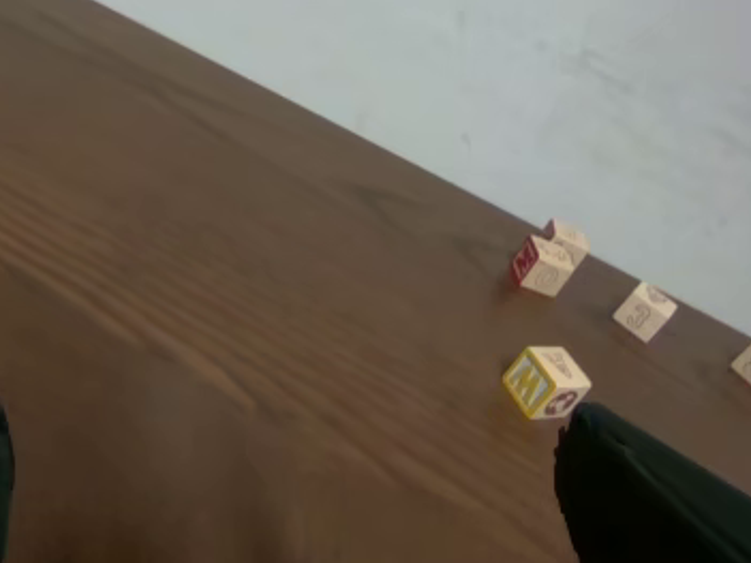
**In this wrist-cam shot, is the block seen at (x=546, y=382) on the left or the right side of the fingers?**
right

**Looking down the gripper's axis, how far ahead of the tips is the block seen at (x=546, y=382)? (Unit: inches)**
about 9.2 in

